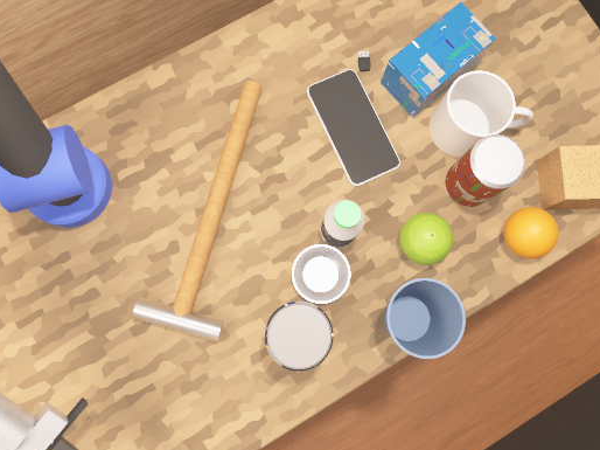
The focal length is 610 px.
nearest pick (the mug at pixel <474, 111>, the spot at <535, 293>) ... the mug at pixel <474, 111>
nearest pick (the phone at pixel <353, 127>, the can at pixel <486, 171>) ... the can
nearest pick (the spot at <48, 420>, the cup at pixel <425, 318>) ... the spot at <48, 420>
